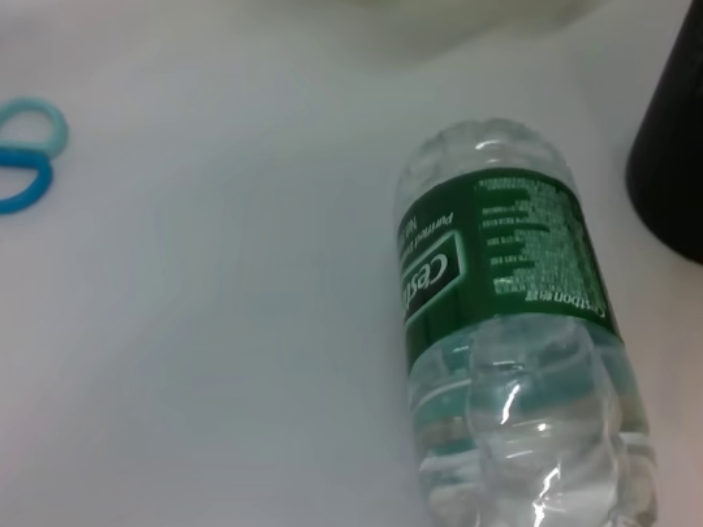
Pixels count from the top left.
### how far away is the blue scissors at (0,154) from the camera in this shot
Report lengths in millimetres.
It's 313 mm away.

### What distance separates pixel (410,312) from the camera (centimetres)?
About 23.1 cm.

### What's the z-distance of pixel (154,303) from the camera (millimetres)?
280 mm from the camera.

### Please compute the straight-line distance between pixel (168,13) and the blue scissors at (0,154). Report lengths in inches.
Around 3.8 in, point to point.

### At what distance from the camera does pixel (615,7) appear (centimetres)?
About 34.6 cm from the camera.

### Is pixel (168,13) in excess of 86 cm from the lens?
no

